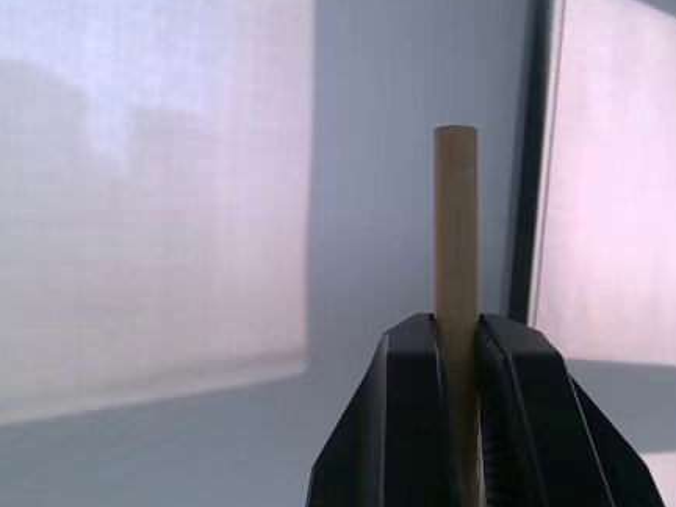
Input: Range to the point at [276, 144]?
Output: 23.8in
Input: camera distance: the point at [265, 79] less than the point at [512, 354]?
Output: no
Input: Estimate the real-world distance between the point at [265, 79] and the point at [154, 366].
Output: 11.2in
Input: Depth reading at the point at [291, 72]?
Output: 23.7in
Input: Depth estimate for the point at [154, 366], please.
Output: 22.7in
